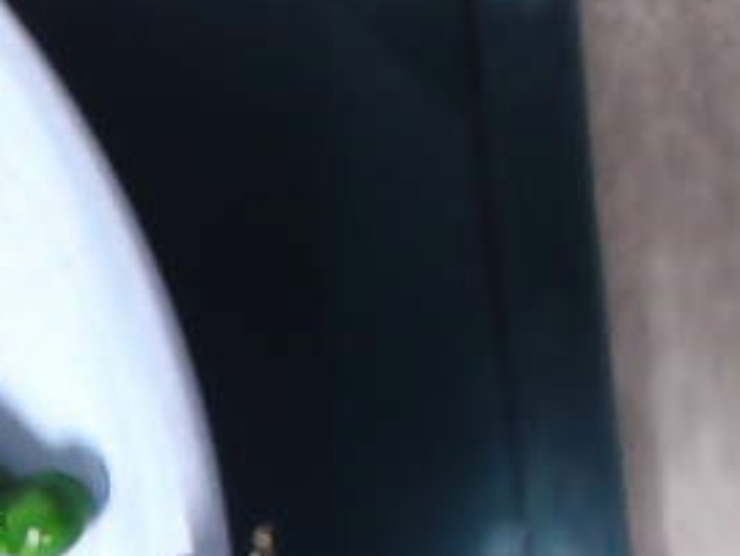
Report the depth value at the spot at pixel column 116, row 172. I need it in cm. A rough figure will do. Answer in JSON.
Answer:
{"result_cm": 19}
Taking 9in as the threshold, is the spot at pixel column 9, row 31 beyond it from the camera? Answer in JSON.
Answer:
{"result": false}
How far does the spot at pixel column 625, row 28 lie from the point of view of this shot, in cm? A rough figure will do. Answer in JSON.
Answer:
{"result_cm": 17}
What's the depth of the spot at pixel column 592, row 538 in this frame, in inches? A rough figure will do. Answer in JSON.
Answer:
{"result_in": 6}
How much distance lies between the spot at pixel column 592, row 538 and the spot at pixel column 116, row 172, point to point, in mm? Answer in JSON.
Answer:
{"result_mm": 87}
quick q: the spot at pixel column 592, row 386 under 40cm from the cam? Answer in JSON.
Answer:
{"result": true}
